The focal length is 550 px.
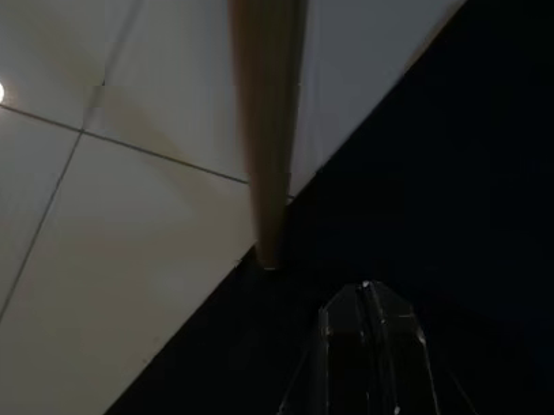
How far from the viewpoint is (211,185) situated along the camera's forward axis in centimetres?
73.3

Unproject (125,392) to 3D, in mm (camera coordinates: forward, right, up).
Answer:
(676, -188, -233)

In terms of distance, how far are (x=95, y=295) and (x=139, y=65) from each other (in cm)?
33.4

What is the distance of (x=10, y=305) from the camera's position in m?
0.733

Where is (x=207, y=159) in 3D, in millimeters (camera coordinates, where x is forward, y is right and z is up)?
(743, -92, 62)

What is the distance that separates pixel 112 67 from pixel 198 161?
0.674ft

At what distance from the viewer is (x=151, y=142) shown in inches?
30.13

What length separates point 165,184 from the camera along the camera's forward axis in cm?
74.5

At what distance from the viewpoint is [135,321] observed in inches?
27.55

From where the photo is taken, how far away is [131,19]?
0.836 metres

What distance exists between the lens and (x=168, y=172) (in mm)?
749

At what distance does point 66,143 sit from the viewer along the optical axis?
0.789 m

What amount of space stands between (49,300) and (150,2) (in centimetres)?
45.7

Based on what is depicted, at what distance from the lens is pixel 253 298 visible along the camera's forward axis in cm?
68.1

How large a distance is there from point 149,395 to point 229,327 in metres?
0.130

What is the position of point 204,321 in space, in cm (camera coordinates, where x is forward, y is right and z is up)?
(68.4, -9.0, -14.6)

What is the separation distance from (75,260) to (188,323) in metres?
0.179
